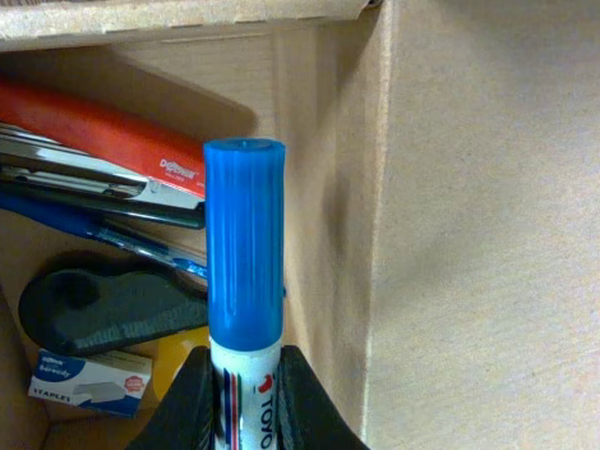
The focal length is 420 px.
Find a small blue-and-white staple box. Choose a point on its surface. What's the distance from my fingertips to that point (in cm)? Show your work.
Where the fingertips would meet: at (247, 367), depth ≈ 9.5 cm
Small blue-and-white staple box: at (91, 376), depth ≈ 19.3 cm
Ahead = object depth - fingertip depth = 19.3 - 9.5 = 9.8 cm
Right of the fingertips ≈ -7.4 cm
Down from the fingertips ≈ 3.9 cm
Straight-line distance = √(ahead² + right² + down²) = √(9.8² + (-7.4)² + 3.9²) = 12.9 cm
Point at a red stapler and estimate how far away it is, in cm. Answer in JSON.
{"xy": [72, 131], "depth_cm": 14.6}
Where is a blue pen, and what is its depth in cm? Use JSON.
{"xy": [72, 219], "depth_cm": 17.0}
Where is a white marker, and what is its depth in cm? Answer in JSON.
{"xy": [244, 246], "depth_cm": 7.3}
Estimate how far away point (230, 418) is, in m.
0.082
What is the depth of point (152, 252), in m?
0.178
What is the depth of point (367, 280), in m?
0.092
